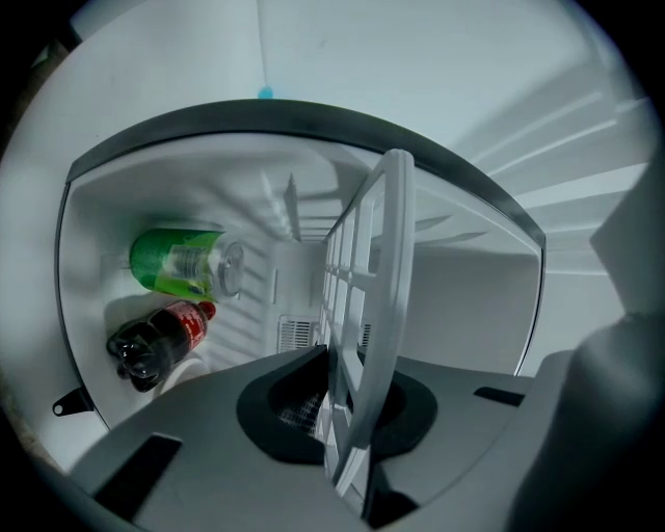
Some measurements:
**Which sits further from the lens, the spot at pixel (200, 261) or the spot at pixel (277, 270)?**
Probably the spot at pixel (277, 270).

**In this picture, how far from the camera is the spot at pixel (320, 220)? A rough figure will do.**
Depth: 13 centimeters.

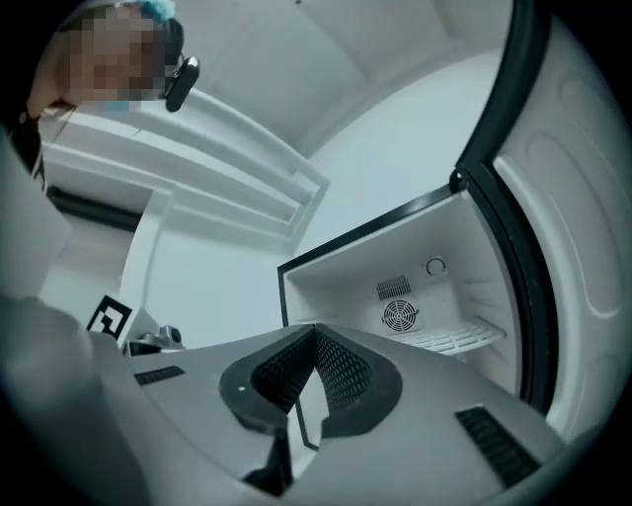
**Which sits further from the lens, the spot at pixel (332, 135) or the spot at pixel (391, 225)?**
Probably the spot at pixel (332, 135).

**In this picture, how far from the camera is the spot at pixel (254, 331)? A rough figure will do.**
Depth: 74 centimeters.

